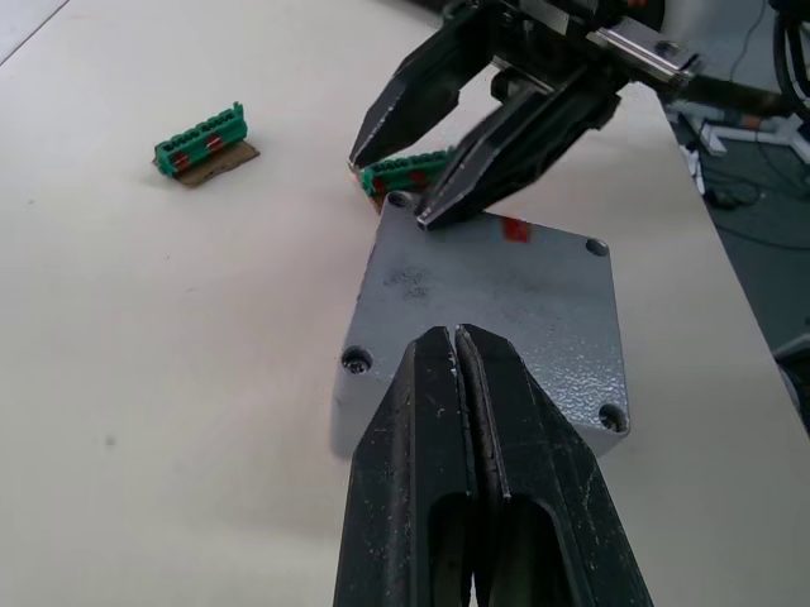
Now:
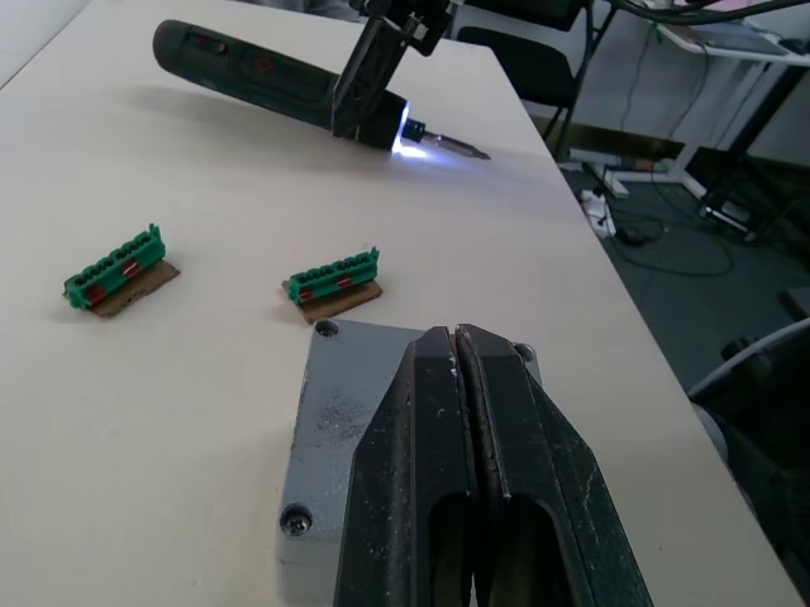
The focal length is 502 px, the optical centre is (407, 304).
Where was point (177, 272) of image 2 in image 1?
[257, 153]
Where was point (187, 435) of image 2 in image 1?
[257, 298]
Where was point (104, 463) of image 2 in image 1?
[181, 311]
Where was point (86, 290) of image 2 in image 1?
[173, 156]
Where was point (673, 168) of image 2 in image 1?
[784, 128]
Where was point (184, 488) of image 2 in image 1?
[250, 342]
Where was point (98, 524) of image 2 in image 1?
[173, 360]
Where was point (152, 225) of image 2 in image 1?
[236, 104]
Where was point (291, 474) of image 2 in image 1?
[355, 322]
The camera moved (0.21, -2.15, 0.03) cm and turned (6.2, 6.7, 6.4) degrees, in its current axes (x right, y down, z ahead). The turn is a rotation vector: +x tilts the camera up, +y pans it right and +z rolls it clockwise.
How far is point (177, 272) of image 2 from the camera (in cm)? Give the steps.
Same point in image 1: (257, 153)
Lens distortion: small
With the camera's turn undone = (257, 153) rotated by (-6.2, -6.7, -6.4) degrees = (182, 226)
Shift in y = 226 - 272 = -46 px
Pixels from centre = 226 - 304 = -78 px
Depth = (focal length · move down - pixels from centre · move ahead) / shift = (502 · (-2.15) - (-78) · 0.03) / (-46) = (-1079.3 - (-2.34)) / (-46) = -1076.96 / (-46) = 23.4 cm
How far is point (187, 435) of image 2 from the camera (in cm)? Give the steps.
Same point in image 1: (257, 298)
Lens distortion: small
With the camera's turn undone = (257, 298) rotated by (-6.2, -6.7, -6.4) degrees = (193, 374)
Shift in y = 374 - 435 = -61 px
Pixels from centre = 374 - 304 = 70 px
Depth = (focal length · move down - pixels from centre · move ahead) / shift = (502 · (-2.15) - 70 · 0.03) / (-61) = (-1079.3 - 2.1) / (-61) = -1081.4 / (-61) = 17.7 cm
